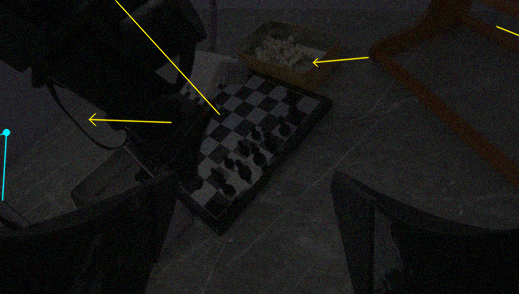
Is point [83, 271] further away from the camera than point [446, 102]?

no

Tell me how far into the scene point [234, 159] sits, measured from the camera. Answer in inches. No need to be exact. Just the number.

17

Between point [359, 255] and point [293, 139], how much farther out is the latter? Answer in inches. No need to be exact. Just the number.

12

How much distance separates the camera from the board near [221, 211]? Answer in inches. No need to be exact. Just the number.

15

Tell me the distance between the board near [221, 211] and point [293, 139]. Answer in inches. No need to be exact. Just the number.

6

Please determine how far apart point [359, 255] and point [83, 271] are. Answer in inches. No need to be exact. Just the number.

4

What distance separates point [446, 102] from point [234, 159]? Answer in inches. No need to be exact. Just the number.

13

